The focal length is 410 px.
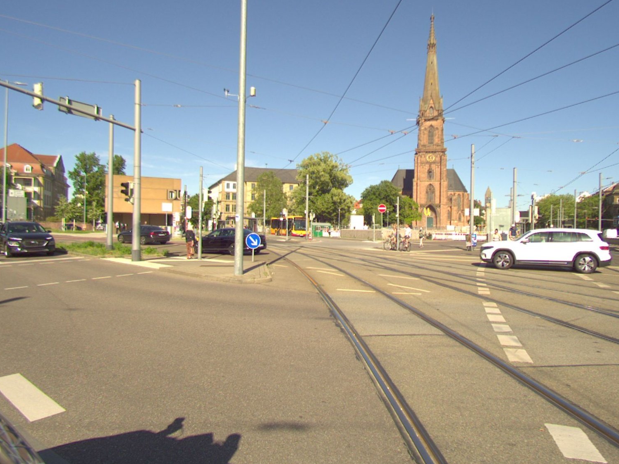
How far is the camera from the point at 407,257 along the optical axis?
23.3 m

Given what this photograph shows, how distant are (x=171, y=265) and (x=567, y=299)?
13.3 meters

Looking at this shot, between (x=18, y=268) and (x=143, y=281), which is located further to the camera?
(x=18, y=268)

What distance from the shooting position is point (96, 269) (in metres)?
14.9

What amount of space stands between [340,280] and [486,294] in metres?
4.13

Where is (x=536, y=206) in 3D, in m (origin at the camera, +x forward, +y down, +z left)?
(34.08, -2.10, -19.32)

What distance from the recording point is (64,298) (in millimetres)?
9315

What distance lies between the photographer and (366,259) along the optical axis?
68.7ft

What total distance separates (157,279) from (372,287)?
616 centimetres

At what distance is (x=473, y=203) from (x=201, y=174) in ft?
84.8

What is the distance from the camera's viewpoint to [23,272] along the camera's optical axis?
14.0m

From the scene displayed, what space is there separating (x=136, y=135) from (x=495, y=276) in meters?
14.6

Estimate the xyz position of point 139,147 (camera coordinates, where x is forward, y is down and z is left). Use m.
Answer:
(17.27, -3.37, 6.94)

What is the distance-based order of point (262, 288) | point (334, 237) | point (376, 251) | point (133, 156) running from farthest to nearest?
point (334, 237), point (376, 251), point (133, 156), point (262, 288)

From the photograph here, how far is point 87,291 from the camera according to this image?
401 inches

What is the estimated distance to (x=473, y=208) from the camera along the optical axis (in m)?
29.7

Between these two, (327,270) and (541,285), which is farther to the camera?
(327,270)

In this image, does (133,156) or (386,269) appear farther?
(133,156)

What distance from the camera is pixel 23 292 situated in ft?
33.3

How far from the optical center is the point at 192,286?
10.6 m

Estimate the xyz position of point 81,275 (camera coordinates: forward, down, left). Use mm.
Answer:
(13143, 1317, 7021)

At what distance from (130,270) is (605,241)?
55.9 feet

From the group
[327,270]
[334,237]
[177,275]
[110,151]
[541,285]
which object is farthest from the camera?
[334,237]
